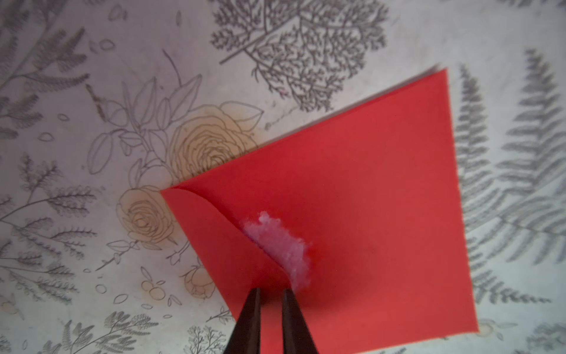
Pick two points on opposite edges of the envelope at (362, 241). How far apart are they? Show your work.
Real span ≈ 10.8 cm
Edge pixels: (225, 301), (460, 200)
Apparent span = √((460 − 225)² + (301 − 200)²) = 256 px
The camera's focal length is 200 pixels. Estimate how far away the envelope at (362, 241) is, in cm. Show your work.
Distance = focal length × real span ÷ apparent span = 200 × 10.8 ÷ 256 = 8.4 cm
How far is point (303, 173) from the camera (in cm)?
7.6
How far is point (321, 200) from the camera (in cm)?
7.8
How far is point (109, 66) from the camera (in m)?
0.070
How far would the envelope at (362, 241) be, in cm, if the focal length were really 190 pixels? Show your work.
Distance = focal length × real span ÷ apparent span = 190 × 10.8 ÷ 256 = 8.0 cm
